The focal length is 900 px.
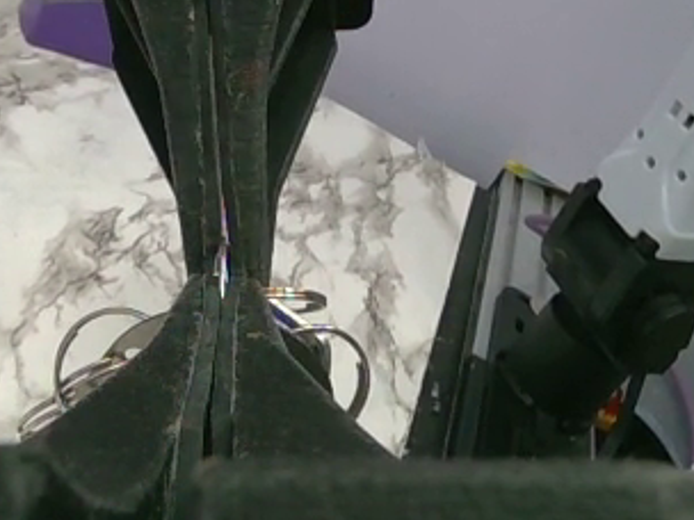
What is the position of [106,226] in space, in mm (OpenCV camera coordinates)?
(-139, -19, 507)

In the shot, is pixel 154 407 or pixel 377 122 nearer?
pixel 154 407

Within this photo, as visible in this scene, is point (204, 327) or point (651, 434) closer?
point (204, 327)

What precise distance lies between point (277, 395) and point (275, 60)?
0.077 m

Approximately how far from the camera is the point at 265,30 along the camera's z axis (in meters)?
0.147

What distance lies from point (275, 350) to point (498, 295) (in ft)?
1.836

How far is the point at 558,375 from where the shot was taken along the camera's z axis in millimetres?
547

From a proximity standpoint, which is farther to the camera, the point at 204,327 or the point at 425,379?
the point at 425,379

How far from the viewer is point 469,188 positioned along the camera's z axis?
2.547 ft

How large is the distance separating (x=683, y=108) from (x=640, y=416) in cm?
25.7

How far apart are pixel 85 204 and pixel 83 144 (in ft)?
0.199

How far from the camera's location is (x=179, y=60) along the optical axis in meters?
0.146

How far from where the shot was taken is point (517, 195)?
809 mm

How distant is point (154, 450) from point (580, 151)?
78.0 cm

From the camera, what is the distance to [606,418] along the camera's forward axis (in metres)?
0.611

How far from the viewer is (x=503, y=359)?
0.582 m

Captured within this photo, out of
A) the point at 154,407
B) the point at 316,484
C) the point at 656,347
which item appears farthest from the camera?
the point at 656,347

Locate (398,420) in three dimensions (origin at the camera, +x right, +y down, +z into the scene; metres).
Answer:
(0.027, 0.088, 0.507)

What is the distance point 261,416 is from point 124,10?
0.368 feet

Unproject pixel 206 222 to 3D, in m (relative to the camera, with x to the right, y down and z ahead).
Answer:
(-0.024, -0.006, 0.150)

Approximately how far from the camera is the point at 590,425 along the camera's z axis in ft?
1.886

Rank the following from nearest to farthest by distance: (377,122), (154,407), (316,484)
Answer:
(316,484)
(154,407)
(377,122)

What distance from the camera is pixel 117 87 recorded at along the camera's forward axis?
62.3cm
